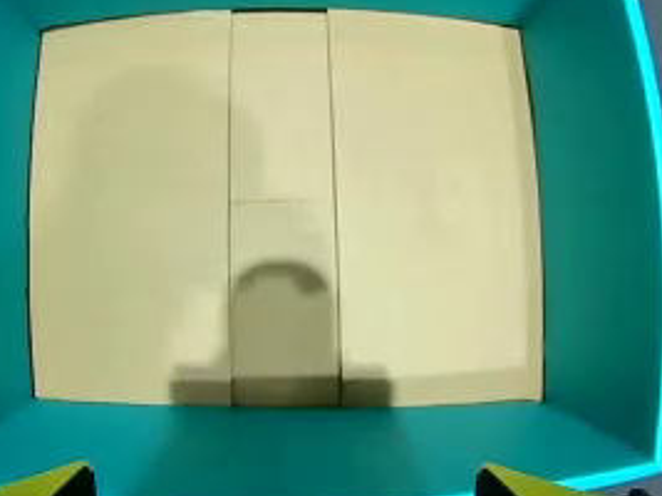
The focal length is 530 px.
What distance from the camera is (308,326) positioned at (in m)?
0.331

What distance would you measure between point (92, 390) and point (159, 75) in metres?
0.219

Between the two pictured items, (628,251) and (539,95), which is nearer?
(628,251)

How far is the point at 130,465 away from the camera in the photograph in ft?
0.736

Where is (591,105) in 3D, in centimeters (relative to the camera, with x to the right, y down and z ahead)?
(15.3, -8.6, 27.4)

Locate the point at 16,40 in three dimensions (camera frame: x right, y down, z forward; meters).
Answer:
(-0.211, -0.146, 0.292)

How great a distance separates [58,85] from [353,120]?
211mm

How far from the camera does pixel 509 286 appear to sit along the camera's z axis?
13.55 inches

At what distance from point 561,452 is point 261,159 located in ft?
0.818

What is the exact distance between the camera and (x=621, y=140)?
24.6 cm

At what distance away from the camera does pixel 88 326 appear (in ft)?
1.055

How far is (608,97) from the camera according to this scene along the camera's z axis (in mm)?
254

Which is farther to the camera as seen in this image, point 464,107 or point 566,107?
point 464,107

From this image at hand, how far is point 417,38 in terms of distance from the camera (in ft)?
1.139

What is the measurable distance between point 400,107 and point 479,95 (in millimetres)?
59

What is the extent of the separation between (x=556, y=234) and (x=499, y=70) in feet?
0.406

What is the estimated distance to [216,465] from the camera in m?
0.232

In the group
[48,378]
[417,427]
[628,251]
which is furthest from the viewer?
[48,378]

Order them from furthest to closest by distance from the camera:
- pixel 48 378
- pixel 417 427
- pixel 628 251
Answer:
pixel 48 378
pixel 417 427
pixel 628 251

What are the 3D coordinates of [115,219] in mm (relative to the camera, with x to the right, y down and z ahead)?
(-142, -20, 326)

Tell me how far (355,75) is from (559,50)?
0.451 ft

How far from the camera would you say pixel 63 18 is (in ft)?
1.038

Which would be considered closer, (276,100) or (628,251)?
(628,251)
